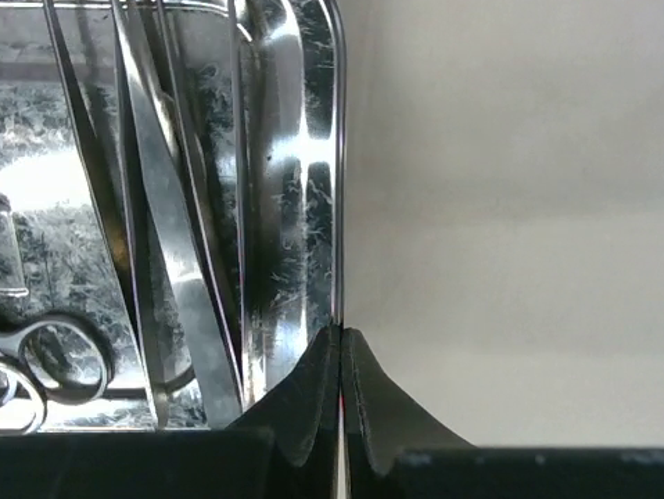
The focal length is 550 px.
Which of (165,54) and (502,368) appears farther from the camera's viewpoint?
(502,368)

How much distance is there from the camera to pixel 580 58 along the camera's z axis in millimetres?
145

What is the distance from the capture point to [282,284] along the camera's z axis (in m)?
0.150

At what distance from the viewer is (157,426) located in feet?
0.562

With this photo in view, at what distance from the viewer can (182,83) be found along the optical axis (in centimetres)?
13.4

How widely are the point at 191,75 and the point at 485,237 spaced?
4.03 inches

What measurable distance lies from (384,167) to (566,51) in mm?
58

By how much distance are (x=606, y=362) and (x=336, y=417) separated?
0.163 metres

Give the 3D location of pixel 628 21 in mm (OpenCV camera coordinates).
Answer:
(76, -59, 139)

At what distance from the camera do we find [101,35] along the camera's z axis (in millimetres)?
130

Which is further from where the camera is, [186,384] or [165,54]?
[186,384]

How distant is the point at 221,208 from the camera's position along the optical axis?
0.476 ft

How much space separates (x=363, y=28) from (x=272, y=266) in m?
0.067

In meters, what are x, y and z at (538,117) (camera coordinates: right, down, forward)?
(0.059, -0.037, 0.155)

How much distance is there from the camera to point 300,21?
0.127 meters

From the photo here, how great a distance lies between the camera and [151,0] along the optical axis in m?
0.127

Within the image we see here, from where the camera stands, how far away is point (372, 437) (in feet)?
0.244

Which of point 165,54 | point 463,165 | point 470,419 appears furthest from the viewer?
point 470,419

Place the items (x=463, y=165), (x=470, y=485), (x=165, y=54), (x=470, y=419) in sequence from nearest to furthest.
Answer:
(x=470, y=485) < (x=165, y=54) < (x=463, y=165) < (x=470, y=419)

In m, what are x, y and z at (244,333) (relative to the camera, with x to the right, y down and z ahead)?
(-0.025, 0.024, 0.156)

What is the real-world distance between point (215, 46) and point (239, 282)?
6.0cm

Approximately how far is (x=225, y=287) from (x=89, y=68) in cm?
6.4

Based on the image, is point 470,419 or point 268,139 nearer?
point 268,139
